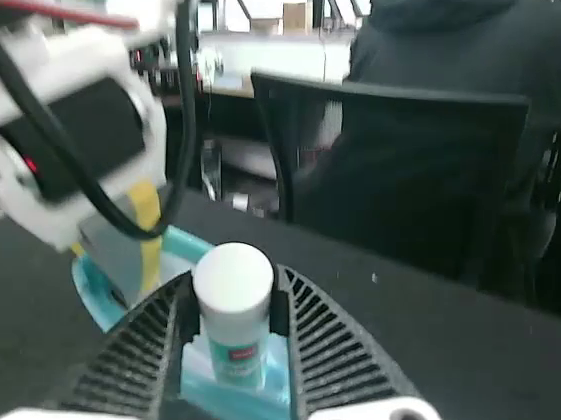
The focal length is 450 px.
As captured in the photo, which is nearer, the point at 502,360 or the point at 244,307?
the point at 244,307

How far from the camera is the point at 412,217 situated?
27.88 inches

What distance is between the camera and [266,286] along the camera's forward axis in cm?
12.1

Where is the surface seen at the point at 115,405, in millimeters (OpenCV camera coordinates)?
(-29, 34, 79)

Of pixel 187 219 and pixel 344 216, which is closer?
pixel 187 219

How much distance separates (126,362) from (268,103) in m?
0.731

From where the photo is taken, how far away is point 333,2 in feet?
7.040

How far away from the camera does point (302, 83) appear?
0.717 meters

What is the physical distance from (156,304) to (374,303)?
329 millimetres

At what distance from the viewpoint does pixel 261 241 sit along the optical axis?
20.27 inches

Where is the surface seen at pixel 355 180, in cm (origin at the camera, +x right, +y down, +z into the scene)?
(12.2, -4.8, 73.1)

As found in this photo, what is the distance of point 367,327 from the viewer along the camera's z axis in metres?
0.380

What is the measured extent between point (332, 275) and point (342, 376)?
368 millimetres

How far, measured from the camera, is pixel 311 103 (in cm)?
72.9

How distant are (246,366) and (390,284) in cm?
31.6

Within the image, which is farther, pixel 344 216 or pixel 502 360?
pixel 344 216

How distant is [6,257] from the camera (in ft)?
1.515

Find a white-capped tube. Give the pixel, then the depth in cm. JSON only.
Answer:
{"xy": [235, 309], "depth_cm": 11.8}
